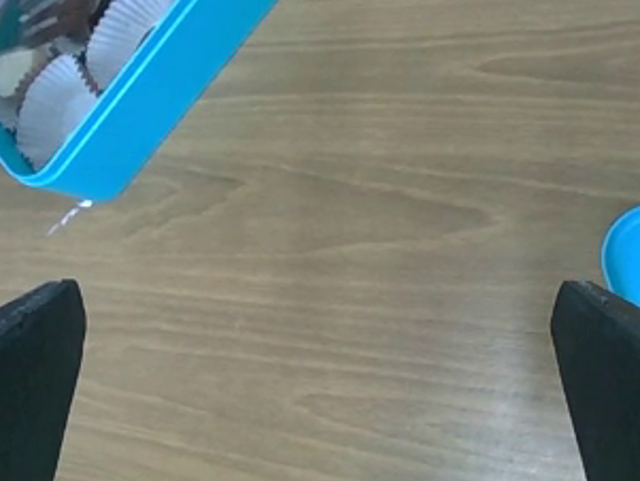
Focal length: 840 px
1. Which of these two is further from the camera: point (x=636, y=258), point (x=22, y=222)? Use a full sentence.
Given point (x=636, y=258) and point (x=22, y=222), the farther one from the lens is point (x=22, y=222).
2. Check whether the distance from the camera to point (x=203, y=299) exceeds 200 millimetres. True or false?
True.
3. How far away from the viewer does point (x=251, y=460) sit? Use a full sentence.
The distance from the camera to point (x=251, y=460) comes out to 395 millimetres.
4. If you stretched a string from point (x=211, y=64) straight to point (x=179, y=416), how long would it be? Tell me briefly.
The distance of point (x=211, y=64) from point (x=179, y=416) is about 178 millimetres.
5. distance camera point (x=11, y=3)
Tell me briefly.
The camera is separated from point (x=11, y=3) by 421 millimetres.
